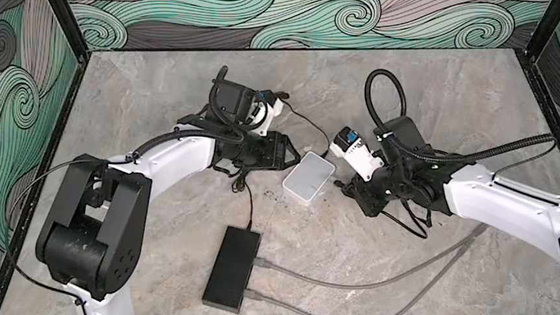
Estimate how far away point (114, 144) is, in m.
1.060
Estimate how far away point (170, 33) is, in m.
1.248
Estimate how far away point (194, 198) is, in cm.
97.0
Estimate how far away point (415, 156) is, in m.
0.694
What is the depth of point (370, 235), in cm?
92.4
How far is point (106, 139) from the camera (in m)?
1.067
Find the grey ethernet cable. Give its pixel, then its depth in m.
(263, 263), 0.871 m
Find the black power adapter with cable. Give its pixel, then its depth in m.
(238, 185), 0.984 m
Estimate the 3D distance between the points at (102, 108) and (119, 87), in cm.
7.0
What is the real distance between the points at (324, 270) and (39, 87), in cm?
75.2
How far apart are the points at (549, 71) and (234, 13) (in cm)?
82.2
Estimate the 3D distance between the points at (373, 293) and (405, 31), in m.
0.674
